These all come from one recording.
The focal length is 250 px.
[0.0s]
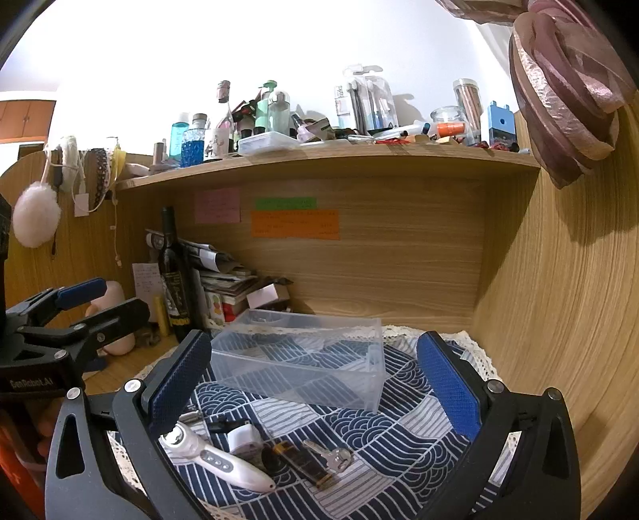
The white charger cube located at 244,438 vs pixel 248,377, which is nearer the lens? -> white charger cube located at 244,438
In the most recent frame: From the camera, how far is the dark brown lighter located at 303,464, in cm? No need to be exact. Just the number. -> 21
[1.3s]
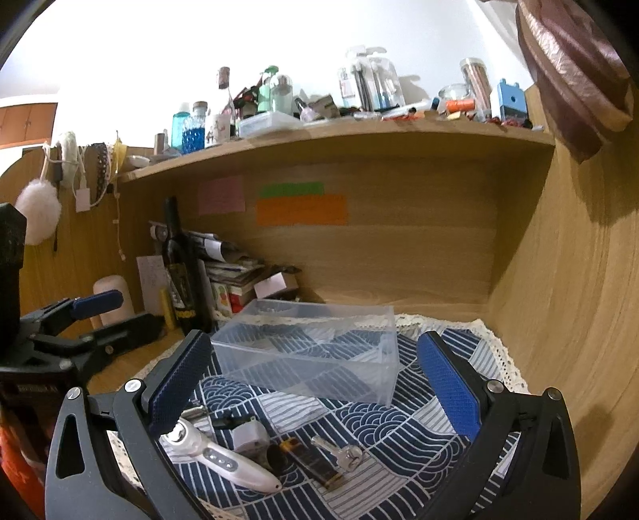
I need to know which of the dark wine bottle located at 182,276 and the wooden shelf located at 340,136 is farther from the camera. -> dark wine bottle
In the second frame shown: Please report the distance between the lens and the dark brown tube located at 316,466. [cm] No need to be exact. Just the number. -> 20
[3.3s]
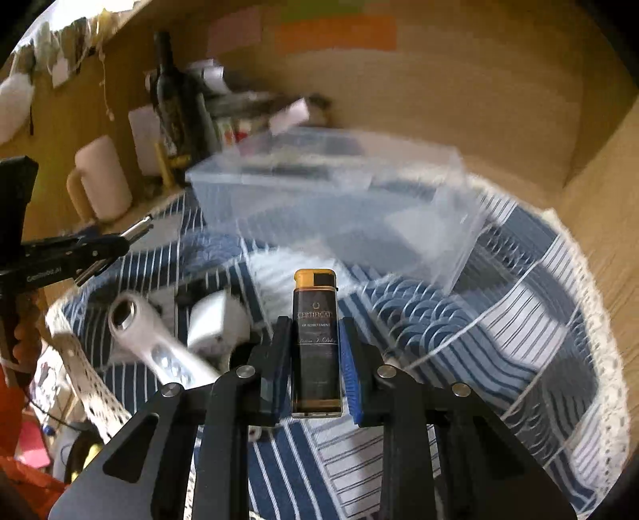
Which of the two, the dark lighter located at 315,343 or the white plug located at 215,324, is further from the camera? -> white plug
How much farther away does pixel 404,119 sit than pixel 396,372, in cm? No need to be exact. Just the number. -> 24
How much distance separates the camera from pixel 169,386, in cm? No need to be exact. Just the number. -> 7
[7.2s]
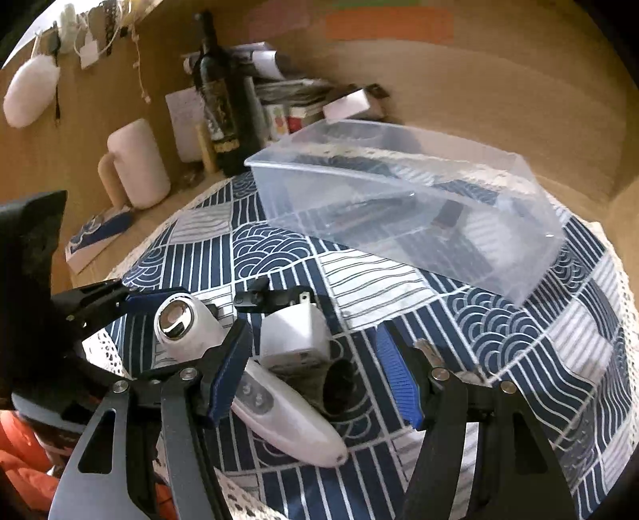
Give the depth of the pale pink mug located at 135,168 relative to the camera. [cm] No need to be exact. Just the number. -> 30
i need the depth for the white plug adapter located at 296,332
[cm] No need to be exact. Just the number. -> 12
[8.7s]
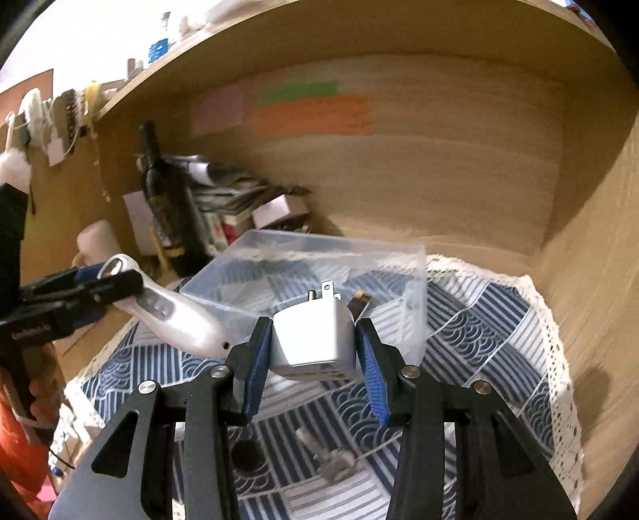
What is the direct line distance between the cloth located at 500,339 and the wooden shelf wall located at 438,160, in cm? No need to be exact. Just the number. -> 26
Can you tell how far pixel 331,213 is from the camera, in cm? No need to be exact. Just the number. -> 43
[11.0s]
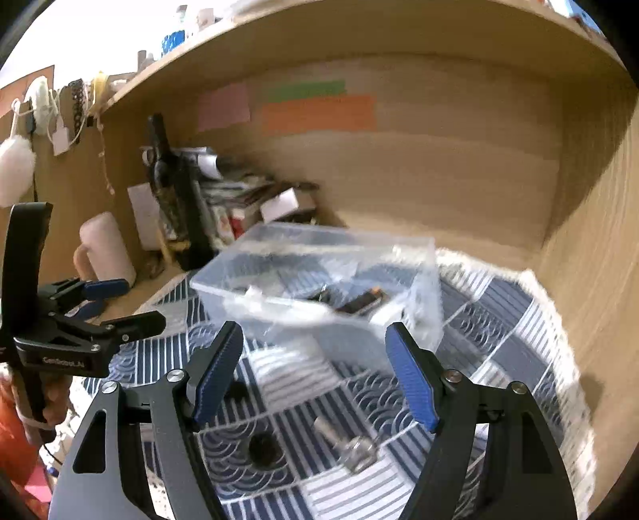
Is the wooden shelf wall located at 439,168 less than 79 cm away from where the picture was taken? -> yes
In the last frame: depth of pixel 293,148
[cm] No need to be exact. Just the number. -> 41
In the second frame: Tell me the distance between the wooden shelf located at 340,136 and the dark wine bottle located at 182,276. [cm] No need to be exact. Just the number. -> 37
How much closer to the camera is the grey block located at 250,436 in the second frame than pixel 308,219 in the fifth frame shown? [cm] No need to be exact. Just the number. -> 23
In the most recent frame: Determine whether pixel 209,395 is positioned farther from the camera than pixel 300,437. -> no
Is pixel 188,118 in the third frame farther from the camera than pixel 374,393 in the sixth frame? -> yes
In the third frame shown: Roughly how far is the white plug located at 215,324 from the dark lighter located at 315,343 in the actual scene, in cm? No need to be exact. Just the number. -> 6
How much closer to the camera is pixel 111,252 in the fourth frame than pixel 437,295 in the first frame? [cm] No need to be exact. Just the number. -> 20
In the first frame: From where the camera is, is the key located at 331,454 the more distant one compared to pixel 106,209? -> no
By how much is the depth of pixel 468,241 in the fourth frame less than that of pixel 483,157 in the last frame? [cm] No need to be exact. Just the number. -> 13
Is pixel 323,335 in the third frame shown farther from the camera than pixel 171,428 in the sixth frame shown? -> yes
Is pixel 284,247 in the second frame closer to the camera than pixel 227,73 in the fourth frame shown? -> no
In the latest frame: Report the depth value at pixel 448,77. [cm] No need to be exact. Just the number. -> 24
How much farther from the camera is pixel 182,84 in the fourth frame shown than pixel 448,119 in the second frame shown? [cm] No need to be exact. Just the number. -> 12
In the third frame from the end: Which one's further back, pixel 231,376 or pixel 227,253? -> pixel 227,253
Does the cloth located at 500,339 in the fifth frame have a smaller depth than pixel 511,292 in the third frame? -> no
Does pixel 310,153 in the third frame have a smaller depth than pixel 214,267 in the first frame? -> yes
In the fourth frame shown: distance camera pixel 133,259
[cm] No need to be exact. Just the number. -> 24
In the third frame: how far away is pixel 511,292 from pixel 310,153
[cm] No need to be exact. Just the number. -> 30
